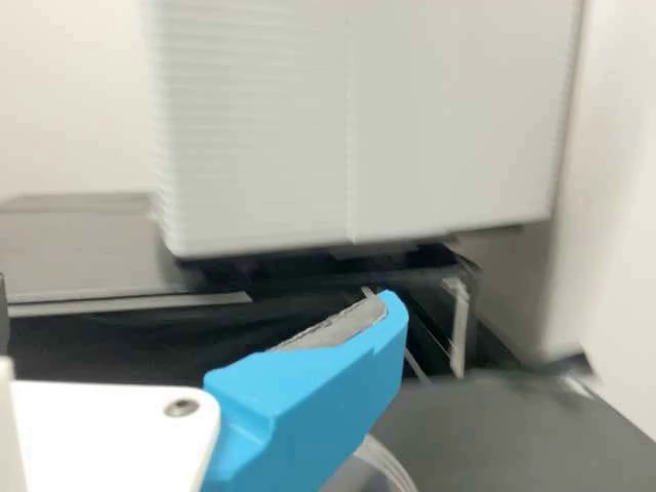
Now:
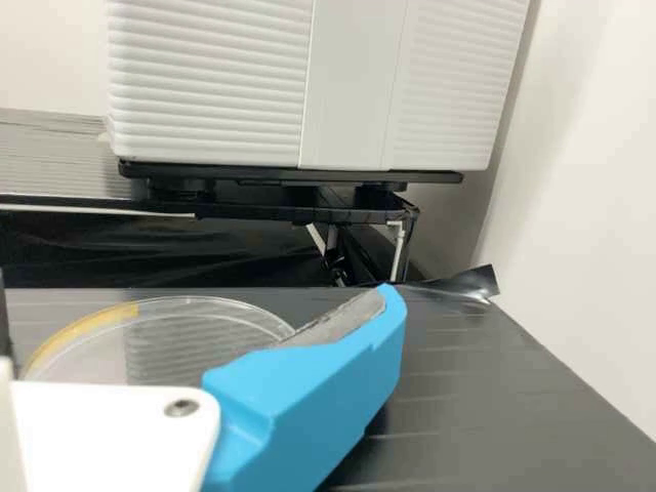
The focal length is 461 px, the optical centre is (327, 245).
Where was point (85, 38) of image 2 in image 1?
[127, 116]
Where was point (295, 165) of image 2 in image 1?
[345, 240]
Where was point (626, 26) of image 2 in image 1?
out of view
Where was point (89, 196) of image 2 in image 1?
[145, 285]
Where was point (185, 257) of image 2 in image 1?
[237, 321]
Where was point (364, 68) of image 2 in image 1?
[406, 136]
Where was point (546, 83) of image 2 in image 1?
[599, 124]
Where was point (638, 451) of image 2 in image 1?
out of view
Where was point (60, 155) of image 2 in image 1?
[114, 240]
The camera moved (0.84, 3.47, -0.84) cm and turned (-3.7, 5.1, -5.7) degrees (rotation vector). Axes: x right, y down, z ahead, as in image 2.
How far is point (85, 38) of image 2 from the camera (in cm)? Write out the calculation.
In image 1: (127, 116)
Lens distortion: small
With the camera's turn undone = (127, 116) rotated by (3.7, -5.1, 5.7) degrees = (88, 54)
Shift in y = 54 - 38 = 16 px
Pixels from centre = 54 - 245 = -191 px
Depth = (focal length * move down - pixels from centre * move ahead) / shift = (461 * 3.47 - (-191) * (-0.84)) / 16 = (1599.67 - 160.44) / 16 = 1439.23 / 16 = 90.0 cm
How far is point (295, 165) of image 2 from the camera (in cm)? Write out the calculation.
In image 1: (345, 240)
Lens distortion: small
With the camera's turn undone = (345, 240) rotated by (3.7, -5.1, 5.7) degrees = (306, 210)
Shift in y = 210 - 165 = 45 px
Pixels from centre = 210 - 245 = -35 px
Depth = (focal length * move down - pixels from centre * move ahead) / shift = (461 * 3.47 - (-35) * (-0.84)) / 45 = (1599.67 - 29.4) / 45 = 1570.27 / 45 = 34.9 cm
